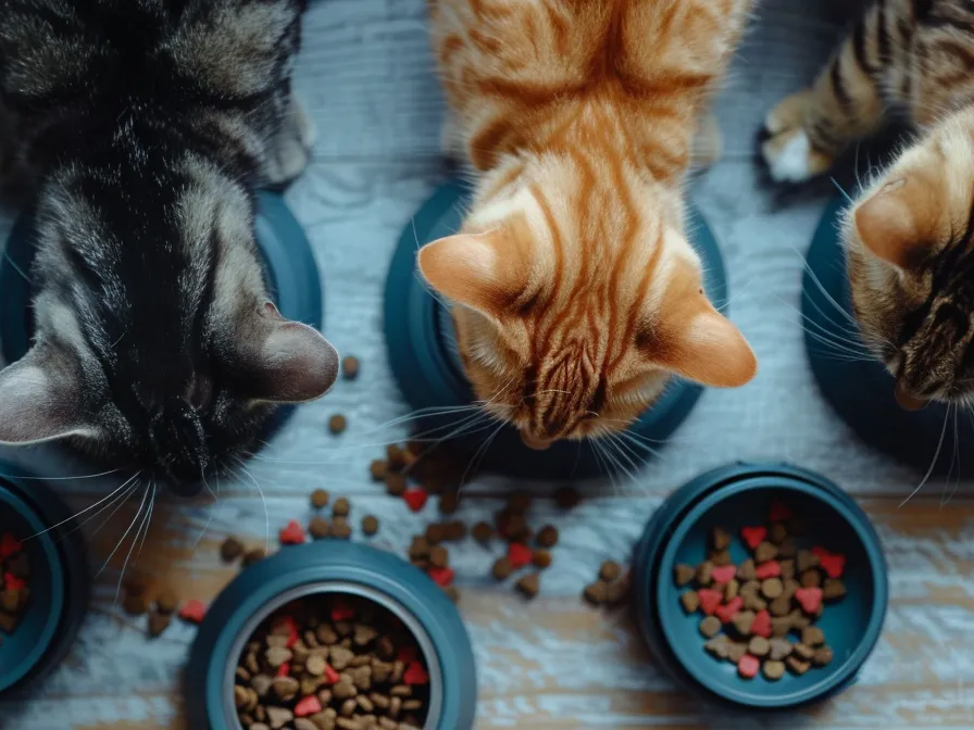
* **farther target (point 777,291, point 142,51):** point 777,291
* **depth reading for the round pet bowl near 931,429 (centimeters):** 59
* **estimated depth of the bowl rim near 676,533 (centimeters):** 57
